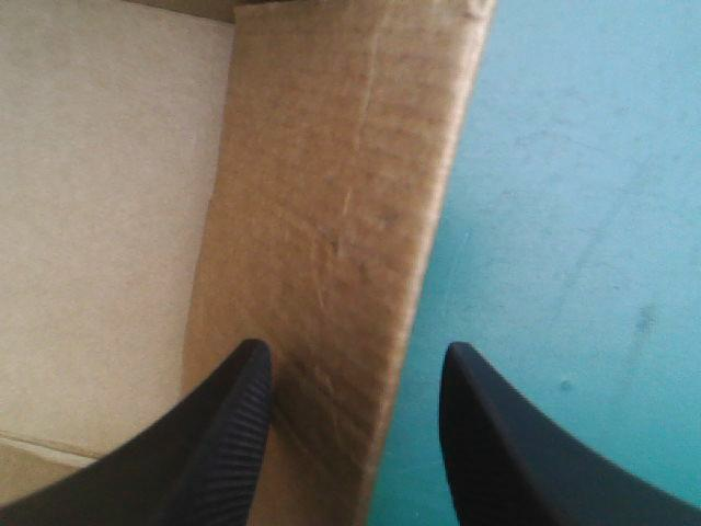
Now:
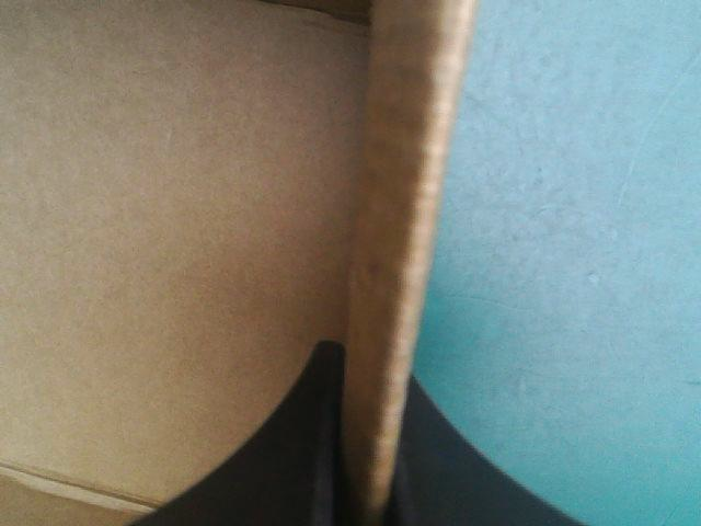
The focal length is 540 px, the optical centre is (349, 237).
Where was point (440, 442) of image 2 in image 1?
on the gripper
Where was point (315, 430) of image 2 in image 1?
on the gripper
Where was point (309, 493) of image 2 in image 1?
on the gripper
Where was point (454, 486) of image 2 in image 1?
on the gripper
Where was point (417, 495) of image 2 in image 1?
on the gripper
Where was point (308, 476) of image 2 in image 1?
on the gripper
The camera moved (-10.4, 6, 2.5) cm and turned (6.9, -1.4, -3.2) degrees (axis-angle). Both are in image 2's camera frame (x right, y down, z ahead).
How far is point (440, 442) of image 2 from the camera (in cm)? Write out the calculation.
Same point in image 1: it moves with the camera, so can't triangulate
Estimated depth ≈ 8.0 cm
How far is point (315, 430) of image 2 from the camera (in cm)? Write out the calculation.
Same point in image 1: it moves with the camera, so can't triangulate
Estimated depth ≈ 8.2 cm
